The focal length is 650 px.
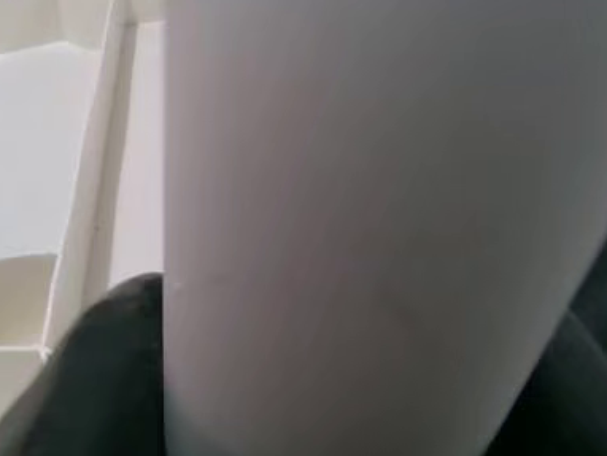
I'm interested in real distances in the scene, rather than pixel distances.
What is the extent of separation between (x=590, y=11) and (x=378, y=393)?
3.3 cm

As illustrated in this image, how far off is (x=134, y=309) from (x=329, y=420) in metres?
0.025

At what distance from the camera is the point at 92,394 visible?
0.058 meters

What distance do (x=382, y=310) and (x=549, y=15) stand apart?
2.5 cm

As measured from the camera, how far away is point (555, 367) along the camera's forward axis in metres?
0.063

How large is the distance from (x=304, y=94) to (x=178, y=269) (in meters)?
0.018

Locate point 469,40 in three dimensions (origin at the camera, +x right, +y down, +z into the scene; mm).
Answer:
(12, -13, 46)

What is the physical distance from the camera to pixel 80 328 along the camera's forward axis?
0.065 m

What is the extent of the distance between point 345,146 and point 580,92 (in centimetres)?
1.7

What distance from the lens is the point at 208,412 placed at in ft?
0.189

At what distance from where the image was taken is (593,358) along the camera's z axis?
6.4 centimetres

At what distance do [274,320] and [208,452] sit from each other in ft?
0.057

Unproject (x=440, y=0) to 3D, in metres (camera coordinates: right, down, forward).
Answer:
(0.009, -0.016, 0.045)

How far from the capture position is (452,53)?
0.047 m

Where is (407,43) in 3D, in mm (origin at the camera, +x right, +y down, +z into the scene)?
(7, -13, 47)

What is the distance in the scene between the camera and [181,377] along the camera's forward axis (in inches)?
2.31

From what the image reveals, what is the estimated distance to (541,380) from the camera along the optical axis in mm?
63

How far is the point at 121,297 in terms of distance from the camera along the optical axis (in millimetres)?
69
